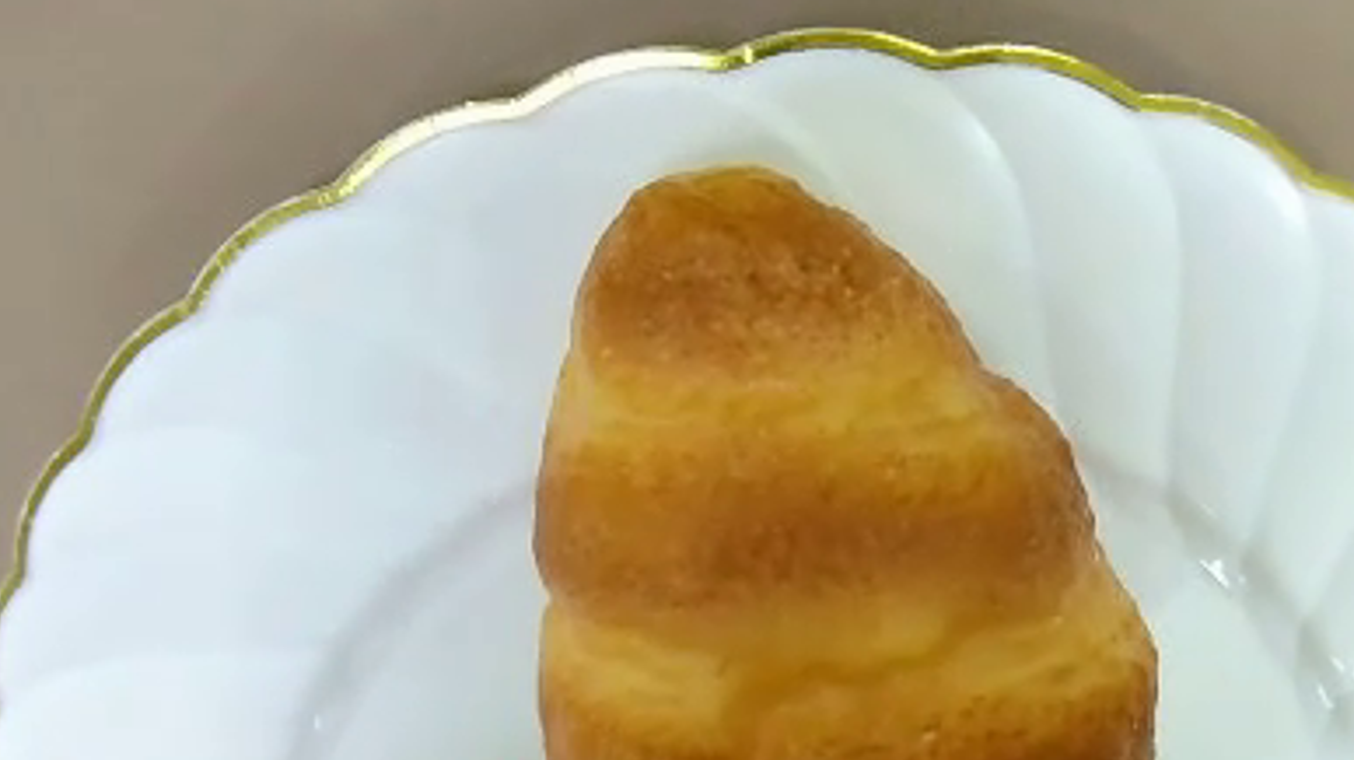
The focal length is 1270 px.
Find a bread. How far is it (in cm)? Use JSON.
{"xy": [844, 709], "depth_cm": 10.3}
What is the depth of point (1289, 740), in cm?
14.6
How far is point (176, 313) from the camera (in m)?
0.118
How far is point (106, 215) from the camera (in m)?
0.128
